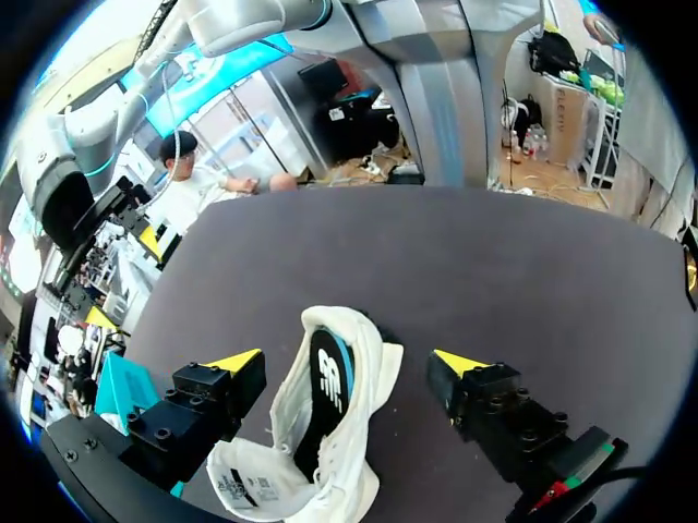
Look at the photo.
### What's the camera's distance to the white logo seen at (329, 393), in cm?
19.2 centimeters

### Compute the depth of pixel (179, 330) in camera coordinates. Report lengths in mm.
452 millimeters

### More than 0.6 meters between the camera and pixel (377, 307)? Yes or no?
no

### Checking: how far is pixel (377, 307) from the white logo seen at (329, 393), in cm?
14.0 centimeters

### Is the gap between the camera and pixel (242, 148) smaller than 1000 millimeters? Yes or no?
no

